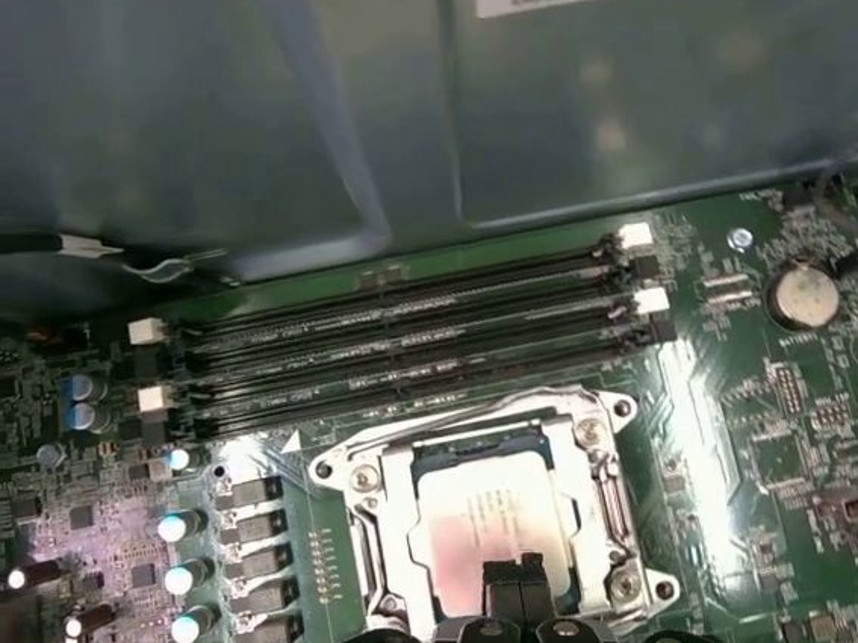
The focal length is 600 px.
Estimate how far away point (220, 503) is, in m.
0.182
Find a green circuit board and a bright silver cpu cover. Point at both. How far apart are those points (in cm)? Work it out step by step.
Green circuit board: at (764, 424), depth ≈ 19.0 cm
Bright silver cpu cover: at (451, 492), depth ≈ 17.7 cm
Offset in the image plane ≈ 10.0 cm
Depth offset = 19.0 - 17.7 = 1.3 cm
Straight-line distance = √(offset in the image plane² + depth offset²) = √(10.0² + 1.3²) = 10.1 cm
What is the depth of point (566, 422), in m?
0.182
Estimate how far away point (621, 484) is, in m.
0.181
